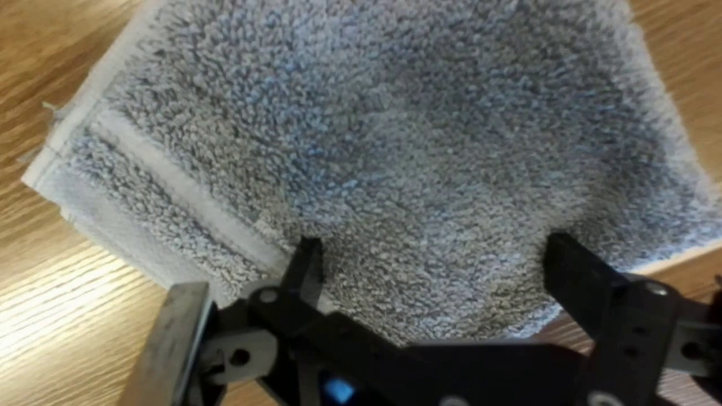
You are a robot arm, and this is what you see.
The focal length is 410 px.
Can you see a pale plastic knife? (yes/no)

No.

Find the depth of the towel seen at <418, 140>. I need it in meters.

Roughly 0.147 m.

